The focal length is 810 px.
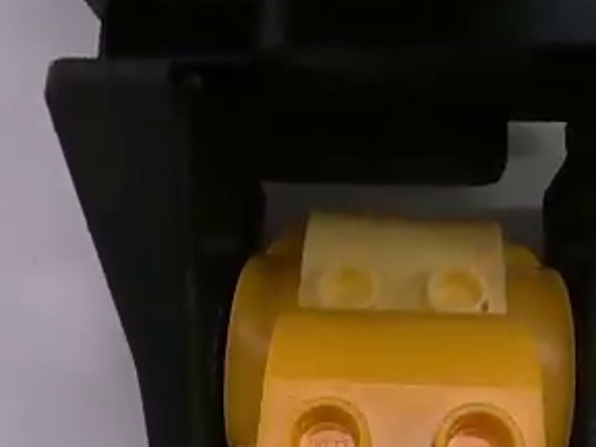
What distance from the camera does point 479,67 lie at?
0.361 ft

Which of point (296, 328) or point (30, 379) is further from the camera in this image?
point (30, 379)

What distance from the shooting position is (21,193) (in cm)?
18.9

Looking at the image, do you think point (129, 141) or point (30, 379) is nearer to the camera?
point (129, 141)

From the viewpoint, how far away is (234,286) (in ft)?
0.403

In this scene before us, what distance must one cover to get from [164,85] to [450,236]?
0.143ft

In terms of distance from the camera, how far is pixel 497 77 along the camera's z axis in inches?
4.47

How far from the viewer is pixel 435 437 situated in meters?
0.086

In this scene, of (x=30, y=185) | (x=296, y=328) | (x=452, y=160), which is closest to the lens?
(x=296, y=328)

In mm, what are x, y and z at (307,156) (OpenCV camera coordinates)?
(2, -13, 157)

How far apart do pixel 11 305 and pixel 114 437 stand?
39 millimetres

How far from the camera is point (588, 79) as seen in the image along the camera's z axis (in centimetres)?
11.1

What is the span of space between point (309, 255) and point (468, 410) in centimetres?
3.2

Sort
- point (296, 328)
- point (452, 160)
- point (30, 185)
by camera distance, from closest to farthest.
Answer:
point (296, 328), point (452, 160), point (30, 185)

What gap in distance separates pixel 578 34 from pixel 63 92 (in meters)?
0.070

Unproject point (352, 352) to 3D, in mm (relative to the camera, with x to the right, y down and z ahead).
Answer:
(7, 15, 95)

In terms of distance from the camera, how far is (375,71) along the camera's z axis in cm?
11.3

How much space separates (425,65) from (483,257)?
2.8cm

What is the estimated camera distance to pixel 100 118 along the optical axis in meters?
0.113

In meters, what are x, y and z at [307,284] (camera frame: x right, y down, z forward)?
(0.001, 0.008, 0.107)

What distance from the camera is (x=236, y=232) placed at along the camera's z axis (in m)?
0.128

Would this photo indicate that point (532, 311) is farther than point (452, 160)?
No

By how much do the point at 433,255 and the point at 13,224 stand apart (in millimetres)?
112
